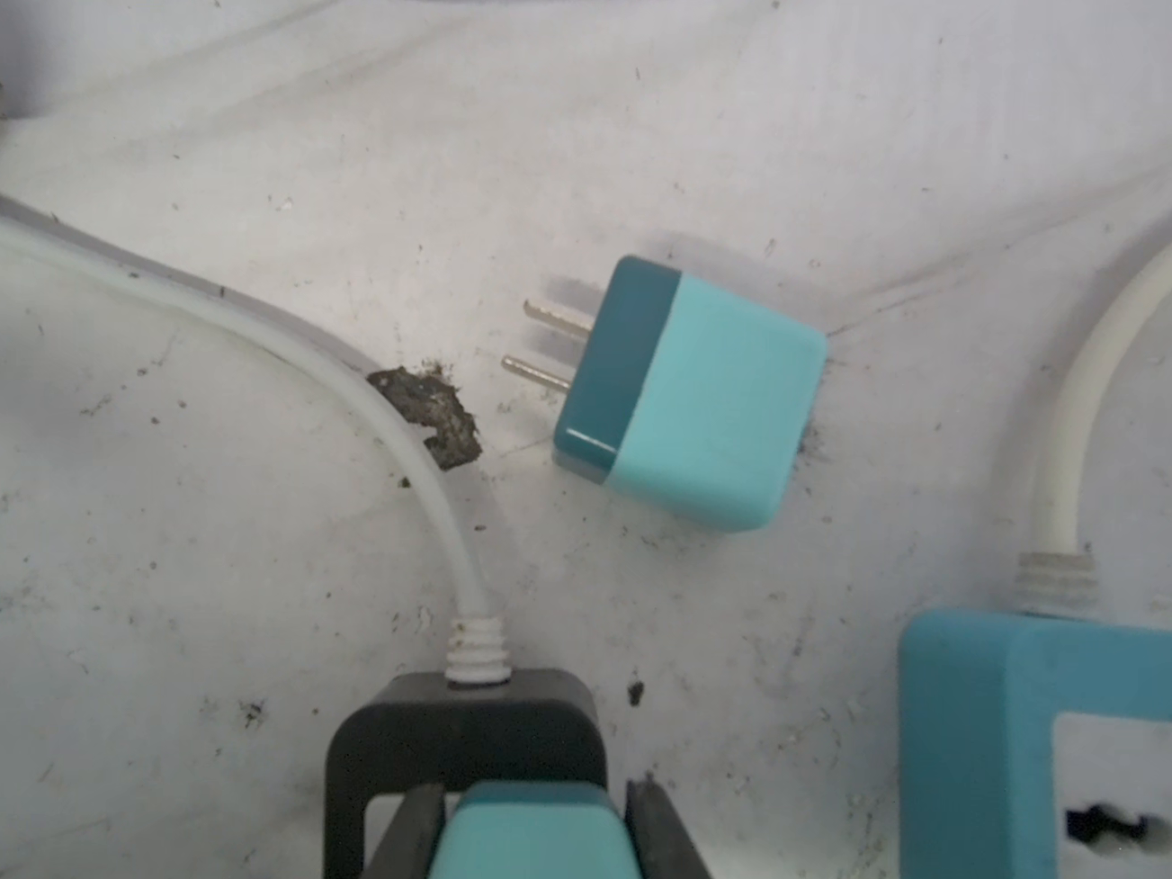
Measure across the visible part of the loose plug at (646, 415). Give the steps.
Real size ≈ 4.2 cm
Edge pixels: (619, 491), (698, 279)
Size in the image = √((698 − 619)² + (491 − 279)²) = 226 px
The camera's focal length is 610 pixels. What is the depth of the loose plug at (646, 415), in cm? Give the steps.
Distance from the camera = focal length × real size ÷ size in the image = 610 × 4.2 ÷ 226 = 11.3 cm
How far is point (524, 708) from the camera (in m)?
0.10
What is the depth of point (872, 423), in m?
0.14
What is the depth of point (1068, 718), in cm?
10.1
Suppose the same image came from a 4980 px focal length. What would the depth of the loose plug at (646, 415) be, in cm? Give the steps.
Distance from the camera = focal length × real size ÷ size in the image = 4980 × 4.2 ÷ 226 = 92.5 cm
